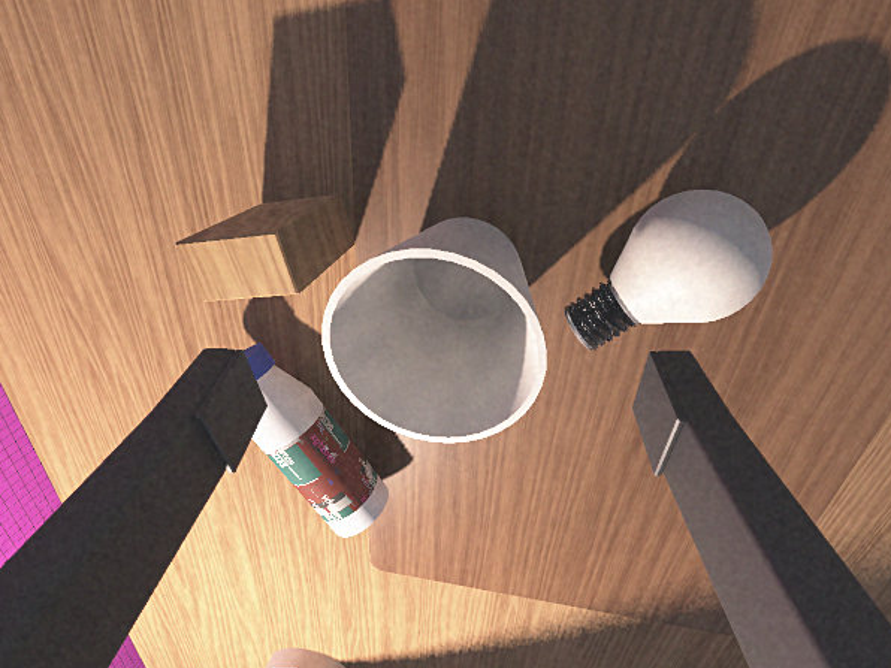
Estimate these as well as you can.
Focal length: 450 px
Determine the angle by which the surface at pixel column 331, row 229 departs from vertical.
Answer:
0 deg
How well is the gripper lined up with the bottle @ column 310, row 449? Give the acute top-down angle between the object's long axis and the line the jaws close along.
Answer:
63 deg
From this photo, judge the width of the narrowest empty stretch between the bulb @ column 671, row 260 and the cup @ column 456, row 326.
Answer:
1.7 centimetres
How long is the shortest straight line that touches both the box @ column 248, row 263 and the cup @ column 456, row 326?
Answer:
2.1 centimetres
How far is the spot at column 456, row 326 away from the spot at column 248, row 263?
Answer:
10.6 centimetres
